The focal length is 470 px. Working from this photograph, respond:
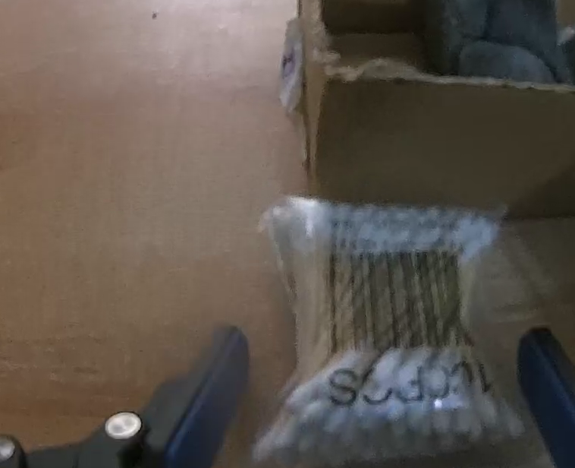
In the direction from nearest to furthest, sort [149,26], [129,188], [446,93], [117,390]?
[446,93] < [117,390] < [129,188] < [149,26]

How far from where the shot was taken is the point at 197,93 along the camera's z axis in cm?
19.5

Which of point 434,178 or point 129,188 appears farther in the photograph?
point 129,188

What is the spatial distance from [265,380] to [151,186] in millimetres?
82

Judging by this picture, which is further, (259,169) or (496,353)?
(259,169)

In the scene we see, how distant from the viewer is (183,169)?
0.566ft

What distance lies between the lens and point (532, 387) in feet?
0.316

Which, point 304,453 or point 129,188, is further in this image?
point 129,188

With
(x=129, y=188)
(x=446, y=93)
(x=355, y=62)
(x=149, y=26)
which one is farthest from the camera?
(x=149, y=26)

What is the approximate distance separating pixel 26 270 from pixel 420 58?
0.623ft

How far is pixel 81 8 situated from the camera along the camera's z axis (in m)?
0.242

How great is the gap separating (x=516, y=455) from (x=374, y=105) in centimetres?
10.5

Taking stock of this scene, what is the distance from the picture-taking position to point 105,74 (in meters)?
0.205

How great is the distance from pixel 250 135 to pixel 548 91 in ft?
0.377

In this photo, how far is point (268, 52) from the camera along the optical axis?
0.210 metres

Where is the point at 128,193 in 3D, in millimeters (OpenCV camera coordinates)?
(-60, -14, 167)

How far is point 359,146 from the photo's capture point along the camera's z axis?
0.117m

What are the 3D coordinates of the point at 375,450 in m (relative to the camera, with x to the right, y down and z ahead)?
(0.018, 0.050, 0.098)

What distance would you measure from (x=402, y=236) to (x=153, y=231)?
86 mm

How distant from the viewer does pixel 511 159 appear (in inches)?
4.83

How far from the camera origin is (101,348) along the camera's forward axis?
136 millimetres

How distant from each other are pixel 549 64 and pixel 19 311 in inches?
8.16

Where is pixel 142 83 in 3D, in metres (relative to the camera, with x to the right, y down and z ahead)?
(-0.069, -0.067, 0.200)
